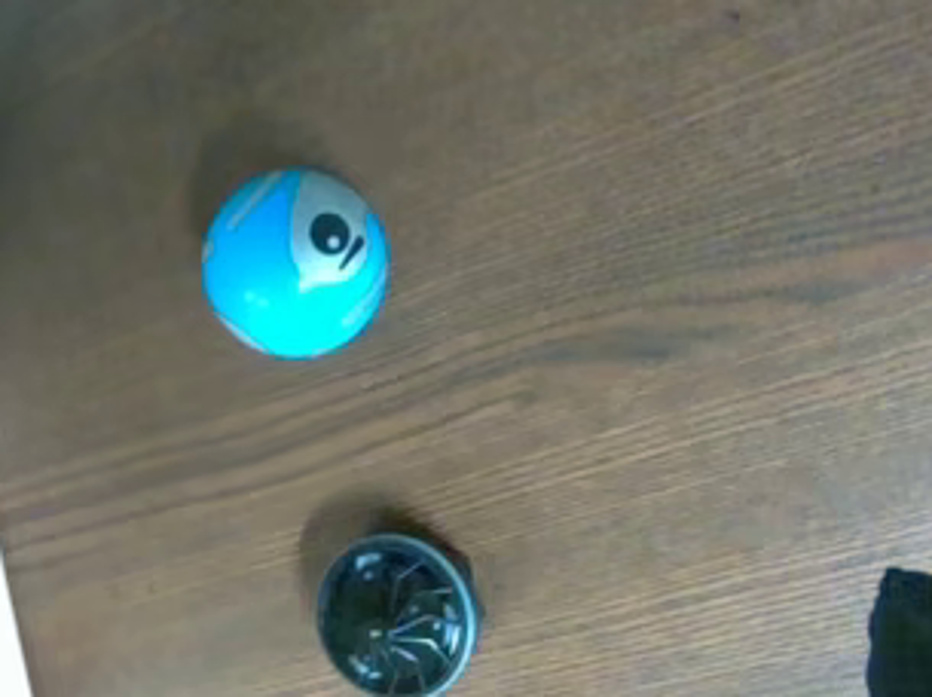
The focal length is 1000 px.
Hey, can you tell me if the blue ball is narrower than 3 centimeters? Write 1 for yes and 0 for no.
0
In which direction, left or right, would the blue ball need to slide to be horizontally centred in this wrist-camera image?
right
